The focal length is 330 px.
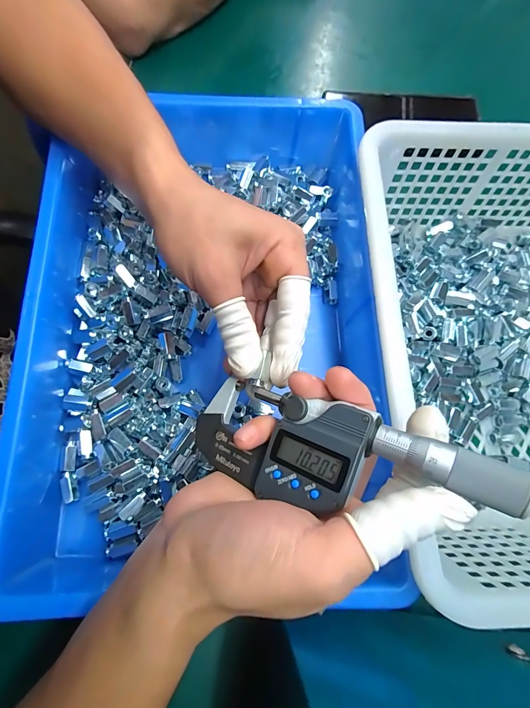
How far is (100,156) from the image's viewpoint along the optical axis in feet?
0.69

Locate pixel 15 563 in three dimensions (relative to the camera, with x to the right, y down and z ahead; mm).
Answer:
(-149, 124, 183)

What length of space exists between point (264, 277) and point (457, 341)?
182 millimetres

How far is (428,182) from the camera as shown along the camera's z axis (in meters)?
0.29

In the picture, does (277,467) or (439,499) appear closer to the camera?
(439,499)

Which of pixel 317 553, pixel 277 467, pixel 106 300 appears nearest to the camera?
pixel 317 553

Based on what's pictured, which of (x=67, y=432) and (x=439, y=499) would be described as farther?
(x=67, y=432)

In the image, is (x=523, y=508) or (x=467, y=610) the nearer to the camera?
(x=523, y=508)

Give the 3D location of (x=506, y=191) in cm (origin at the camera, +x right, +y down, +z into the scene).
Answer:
(20.5, -13.8, 30.3)

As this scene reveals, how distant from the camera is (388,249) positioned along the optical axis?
22.3cm

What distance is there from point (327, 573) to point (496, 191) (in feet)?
1.10

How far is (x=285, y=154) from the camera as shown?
0.33 meters

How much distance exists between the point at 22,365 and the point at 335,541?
216 millimetres

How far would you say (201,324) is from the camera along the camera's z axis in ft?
0.91

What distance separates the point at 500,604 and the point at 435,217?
0.29m

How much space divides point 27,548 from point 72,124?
27.3 centimetres

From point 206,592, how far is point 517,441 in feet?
0.92

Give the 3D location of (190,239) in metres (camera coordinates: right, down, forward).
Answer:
(-0.039, -0.058, 0.170)

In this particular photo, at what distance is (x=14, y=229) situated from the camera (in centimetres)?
45.1

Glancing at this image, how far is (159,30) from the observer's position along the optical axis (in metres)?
0.35

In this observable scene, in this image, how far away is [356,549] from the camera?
4.39 inches

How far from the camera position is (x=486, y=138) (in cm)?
26.3

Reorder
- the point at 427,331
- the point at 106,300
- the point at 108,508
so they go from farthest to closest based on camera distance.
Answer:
the point at 427,331, the point at 106,300, the point at 108,508
